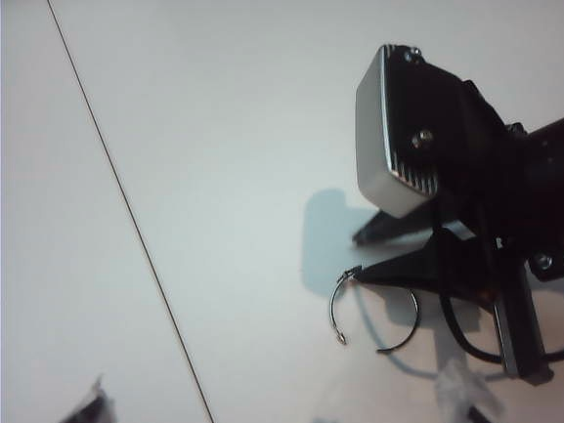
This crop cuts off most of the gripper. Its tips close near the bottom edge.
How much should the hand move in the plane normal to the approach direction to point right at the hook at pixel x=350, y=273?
Move the gripper 2.6 centimeters right and 7.8 centimeters down.
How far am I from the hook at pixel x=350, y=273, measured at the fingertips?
Close to 18.9 centimeters.
